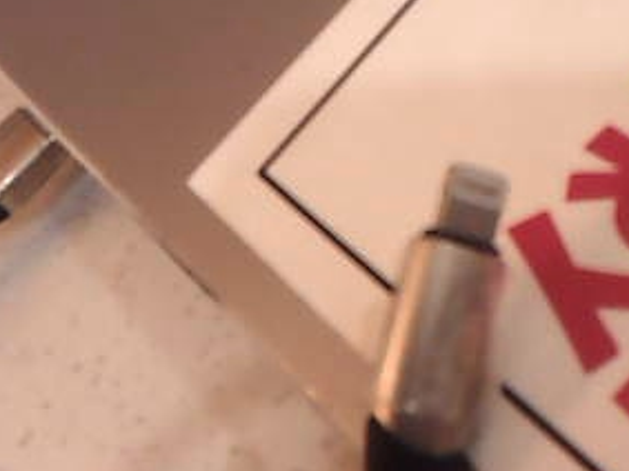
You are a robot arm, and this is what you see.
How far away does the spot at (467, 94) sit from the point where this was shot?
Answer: approx. 11.5 cm
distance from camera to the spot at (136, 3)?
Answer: approx. 15.5 cm
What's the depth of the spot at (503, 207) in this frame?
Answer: approx. 10.6 cm
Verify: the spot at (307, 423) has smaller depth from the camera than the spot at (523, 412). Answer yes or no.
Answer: no
